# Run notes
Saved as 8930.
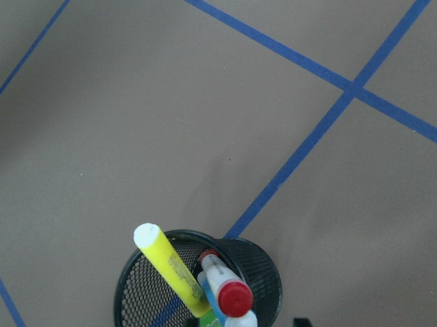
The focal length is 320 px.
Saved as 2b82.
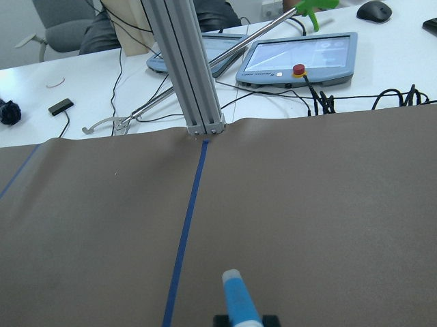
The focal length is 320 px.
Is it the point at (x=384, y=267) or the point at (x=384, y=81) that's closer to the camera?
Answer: The point at (x=384, y=267)
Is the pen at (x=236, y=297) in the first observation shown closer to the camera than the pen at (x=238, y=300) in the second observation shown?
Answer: Yes
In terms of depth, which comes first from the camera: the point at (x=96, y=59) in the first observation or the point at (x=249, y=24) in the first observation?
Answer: The point at (x=249, y=24) in the first observation
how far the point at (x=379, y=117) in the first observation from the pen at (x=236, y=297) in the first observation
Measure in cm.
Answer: 19.3 cm
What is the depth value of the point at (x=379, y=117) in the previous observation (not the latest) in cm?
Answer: 25.5 cm
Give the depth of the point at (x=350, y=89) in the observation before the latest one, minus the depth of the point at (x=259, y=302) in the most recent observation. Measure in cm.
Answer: -8.8 cm
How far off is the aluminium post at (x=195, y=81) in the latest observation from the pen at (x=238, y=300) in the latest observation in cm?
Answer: 39.5 cm
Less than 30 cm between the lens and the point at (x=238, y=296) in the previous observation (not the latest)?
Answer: Yes
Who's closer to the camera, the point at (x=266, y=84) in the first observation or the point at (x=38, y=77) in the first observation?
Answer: The point at (x=266, y=84) in the first observation
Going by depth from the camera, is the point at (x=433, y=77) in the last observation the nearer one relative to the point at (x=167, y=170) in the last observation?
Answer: No
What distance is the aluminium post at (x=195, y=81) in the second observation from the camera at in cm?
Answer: 50.8 cm
